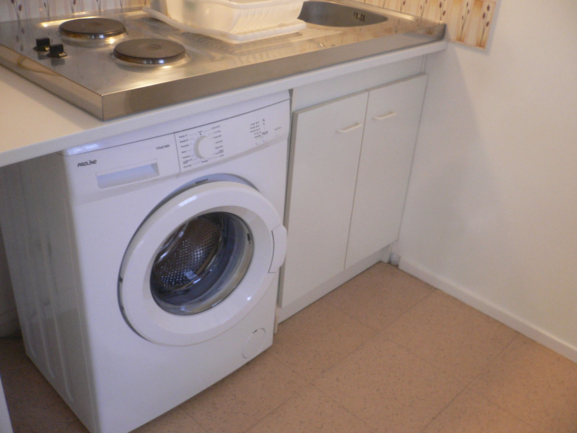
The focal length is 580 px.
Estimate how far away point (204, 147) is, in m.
1.284
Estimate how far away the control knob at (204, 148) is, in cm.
129.4
